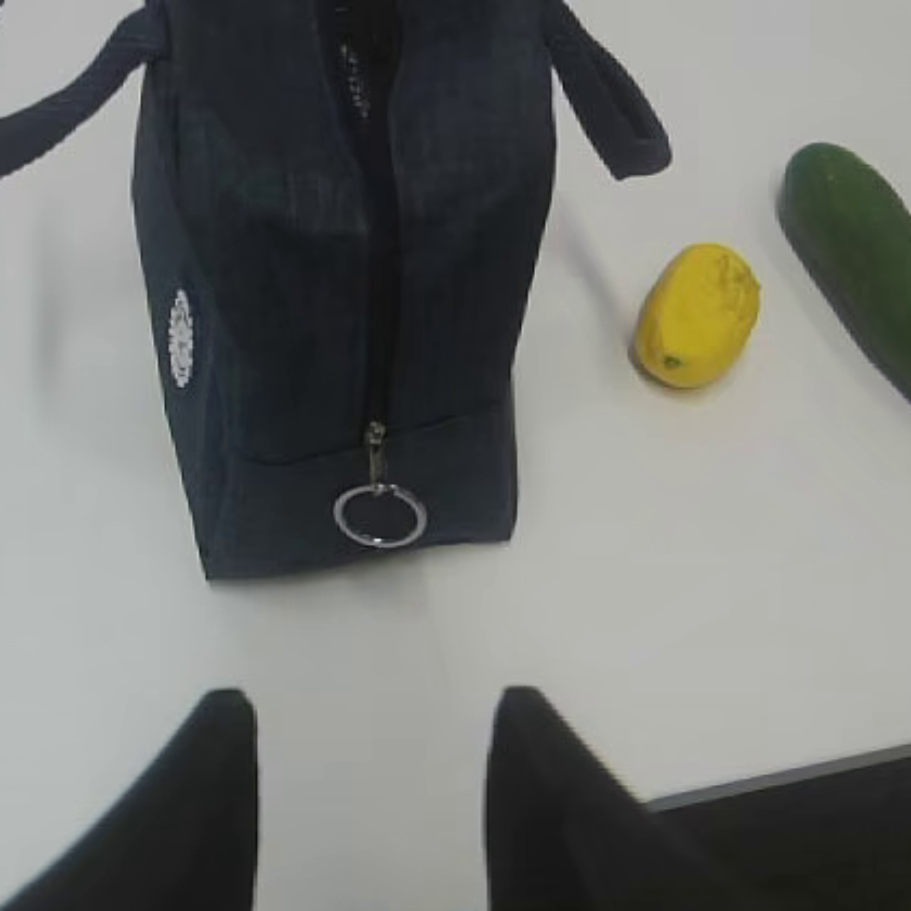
Input: Need the lemon's length. Report lengths in inches. Don't use digits.
Output: Three inches
Input: Depth to the lunch bag, please. Report lengths in inches. Don't use digits.
Output: Twelve inches
Input: Teleop here, how wide is the lemon so I can set the jaws (inches)? Don't use digits.
Output: Two inches
Input: What's the length of the vector from the cucumber at column 899, row 286 to the lemon at column 697, row 319 (inches)? Don't use digits.
Output: Four inches
